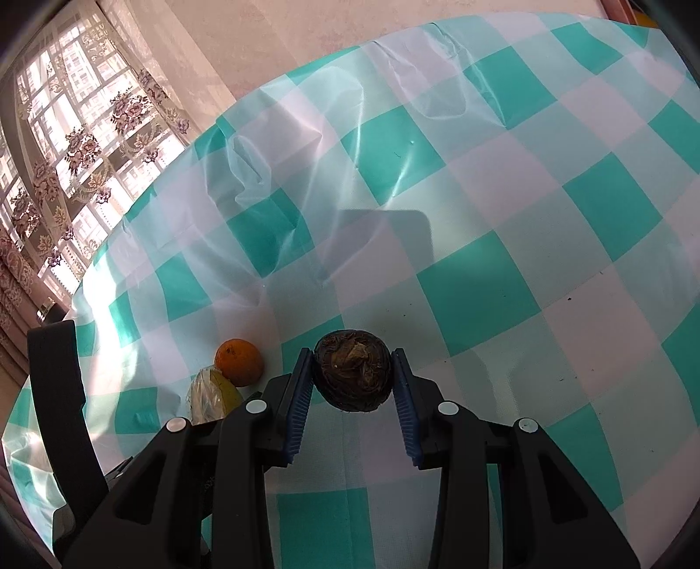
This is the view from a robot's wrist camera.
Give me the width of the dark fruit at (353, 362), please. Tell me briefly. Around 3.1 cm across.
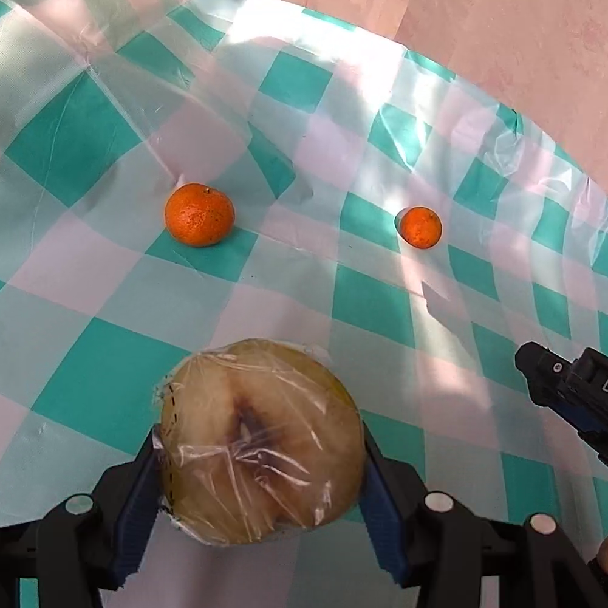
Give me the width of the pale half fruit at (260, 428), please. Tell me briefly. Around 5.6 cm across.
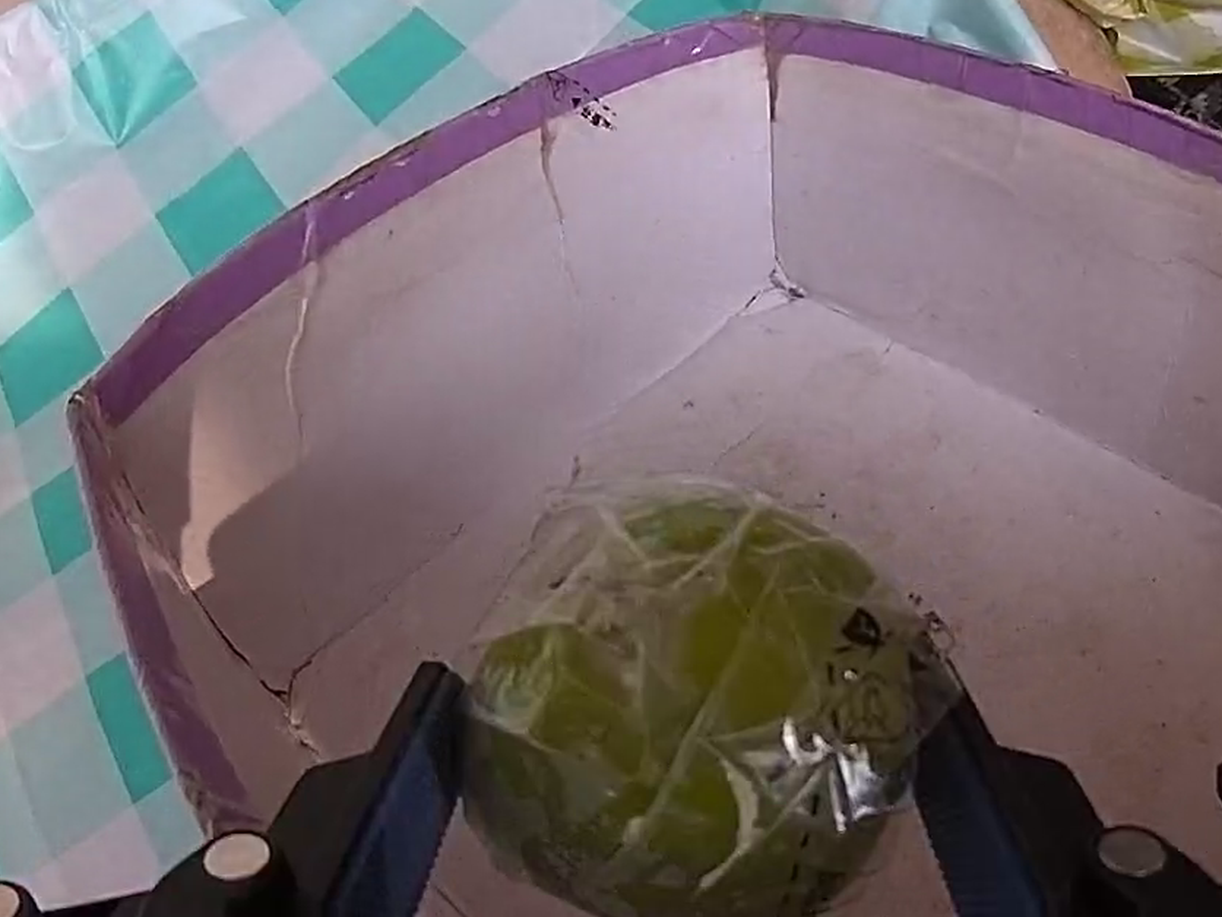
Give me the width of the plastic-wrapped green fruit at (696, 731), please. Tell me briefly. Around 4.6 cm across.
